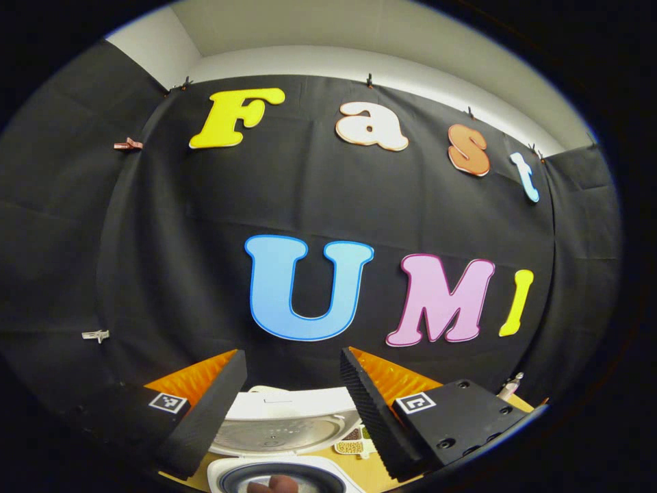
Q1. Estimate the distance from the camera to pixel (442, 114). I need it in meters. Format: JSON
A1. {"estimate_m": 0.626}

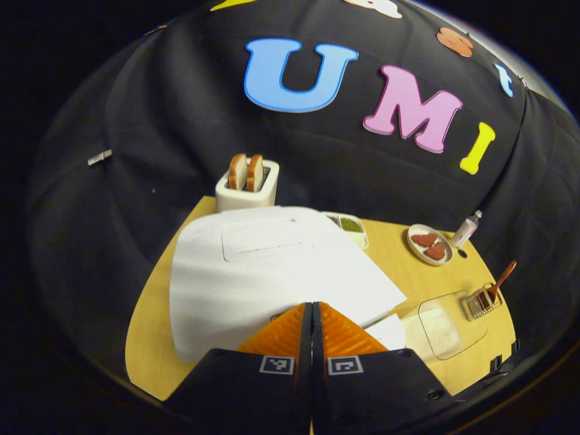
Q2. Estimate the distance from the camera to pixel (341, 188). I need it in meters. Format: JSON
A2. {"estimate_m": 0.643}

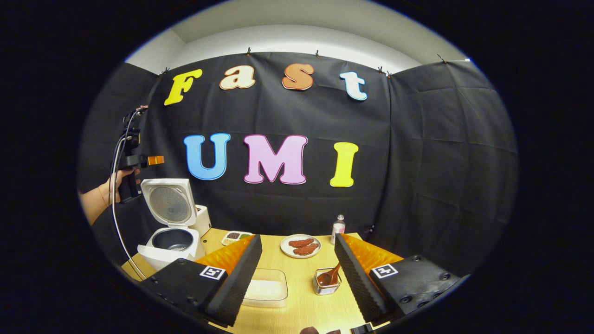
Q3. Estimate the distance from the camera to pixel (347, 272). I need it in meters. Format: JSON
A3. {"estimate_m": 0.085}

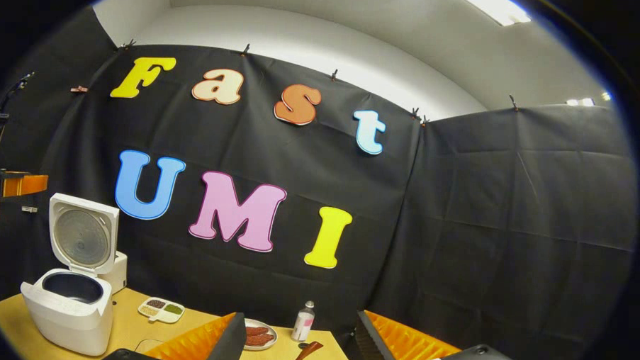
Q4. Estimate the distance from the camera to pixel (278, 229). I need it in meters. Format: JSON
A4. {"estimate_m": 0.916}

